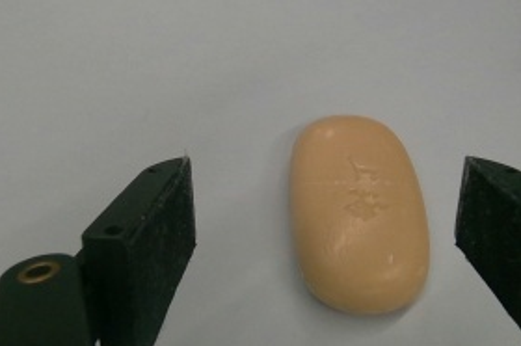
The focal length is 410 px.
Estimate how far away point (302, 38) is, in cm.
25.2
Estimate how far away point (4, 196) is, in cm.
18.1
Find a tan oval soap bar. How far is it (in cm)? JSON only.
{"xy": [358, 209], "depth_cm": 16.1}
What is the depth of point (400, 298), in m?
0.152
